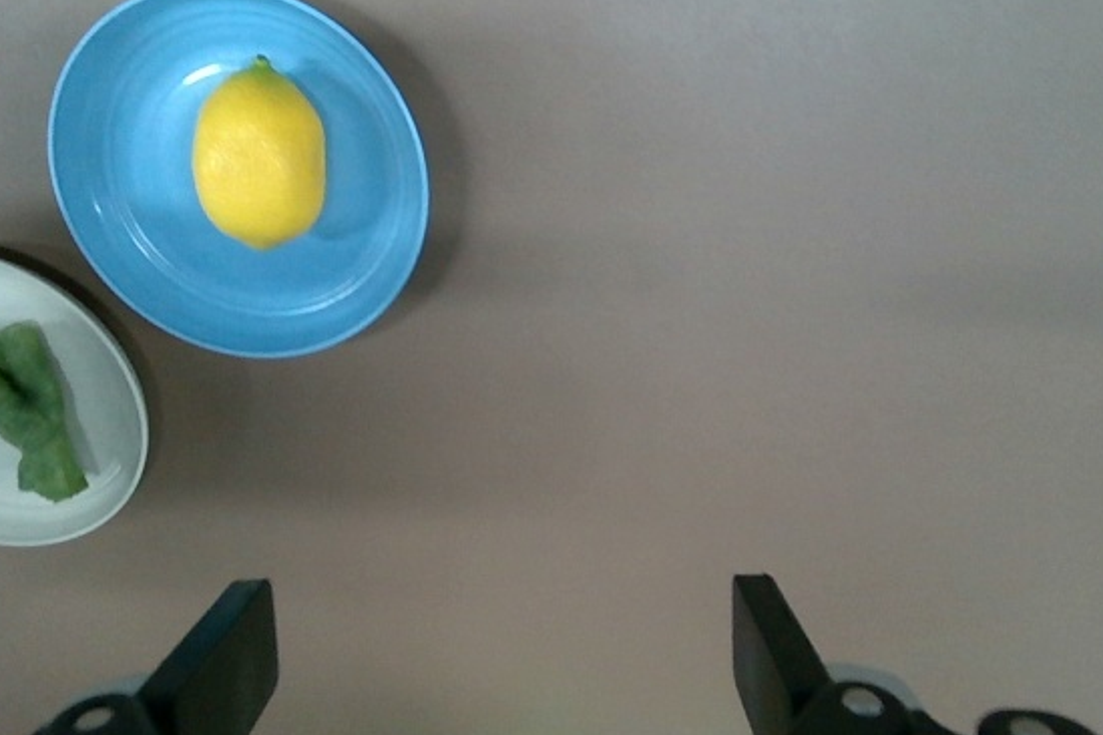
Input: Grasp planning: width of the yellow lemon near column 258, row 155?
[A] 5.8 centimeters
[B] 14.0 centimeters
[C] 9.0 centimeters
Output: [A]
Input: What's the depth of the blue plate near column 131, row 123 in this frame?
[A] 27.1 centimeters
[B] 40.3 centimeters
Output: [B]
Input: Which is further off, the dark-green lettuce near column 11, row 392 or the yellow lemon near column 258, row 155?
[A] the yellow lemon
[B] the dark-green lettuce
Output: [B]
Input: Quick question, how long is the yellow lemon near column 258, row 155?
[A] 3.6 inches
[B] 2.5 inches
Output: [A]
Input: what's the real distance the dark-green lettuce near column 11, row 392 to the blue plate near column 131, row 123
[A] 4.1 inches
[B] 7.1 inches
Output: [B]
